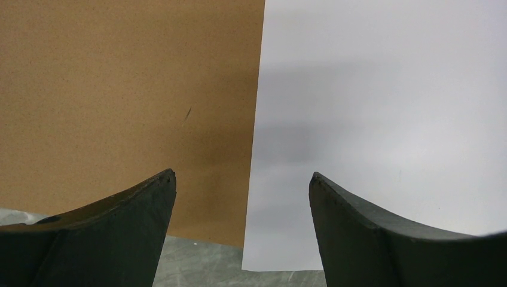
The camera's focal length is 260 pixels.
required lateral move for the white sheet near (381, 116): Right
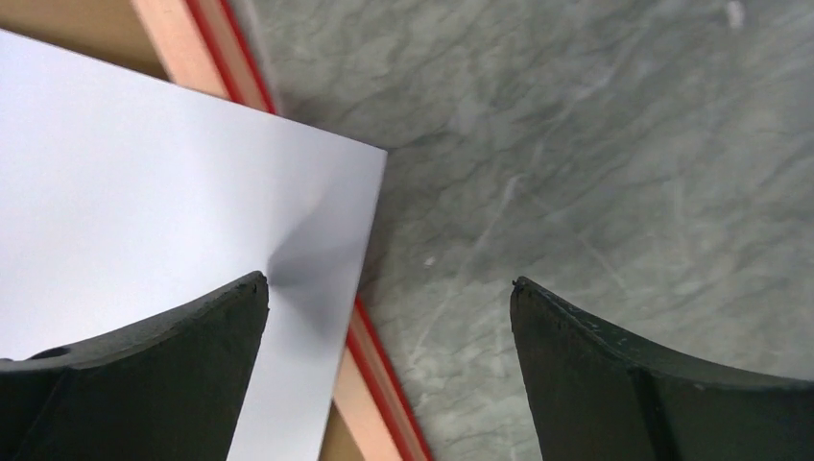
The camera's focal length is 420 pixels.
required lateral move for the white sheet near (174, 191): Left
